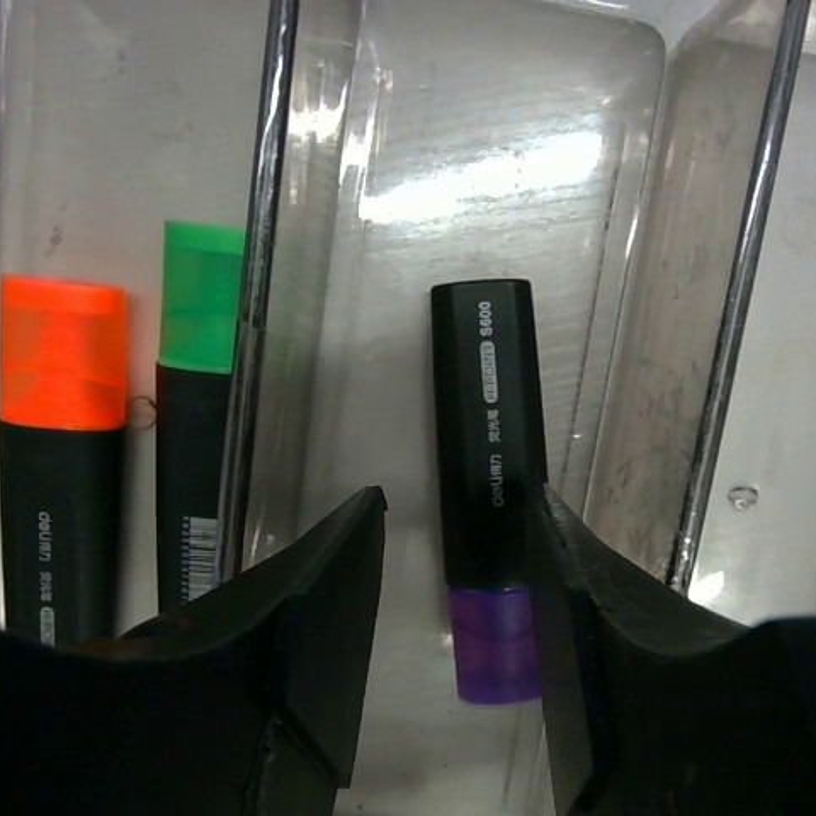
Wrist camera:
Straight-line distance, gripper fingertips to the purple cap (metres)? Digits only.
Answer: 0.035
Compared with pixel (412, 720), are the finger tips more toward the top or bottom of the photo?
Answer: top
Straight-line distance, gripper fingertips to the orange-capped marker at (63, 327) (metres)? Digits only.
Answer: 0.093
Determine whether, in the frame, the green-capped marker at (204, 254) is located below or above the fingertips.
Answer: above
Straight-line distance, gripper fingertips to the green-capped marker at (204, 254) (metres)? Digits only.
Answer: 0.076
